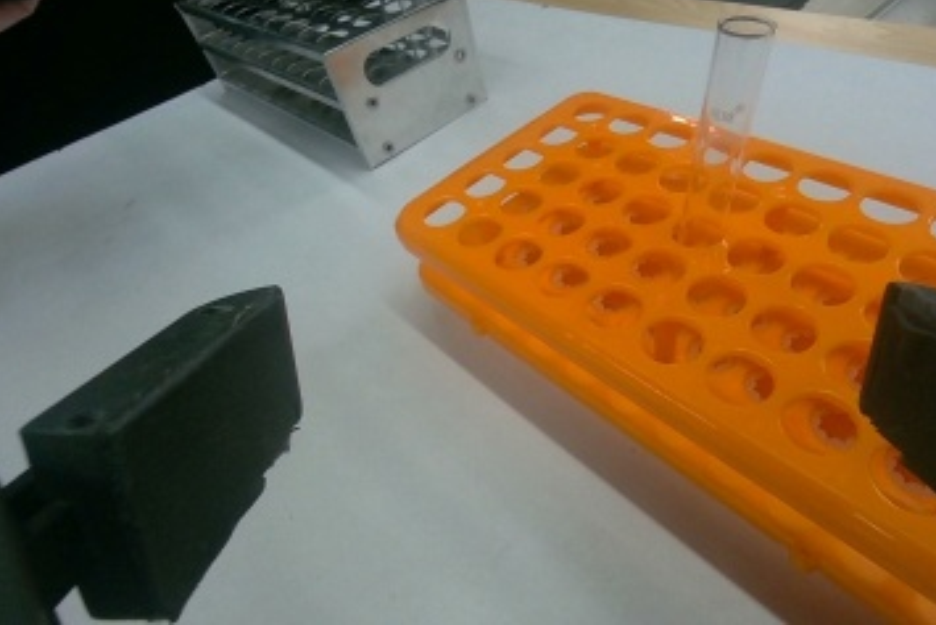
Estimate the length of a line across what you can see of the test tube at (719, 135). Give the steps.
Actual size ≈ 1.5 cm
Endpoints: (697, 131), (746, 142)
Size in pixels = √((746 - 697)² + (142 - 131)²) = 50 px
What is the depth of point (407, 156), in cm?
36.5
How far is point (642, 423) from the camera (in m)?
0.177
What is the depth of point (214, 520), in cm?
6.8
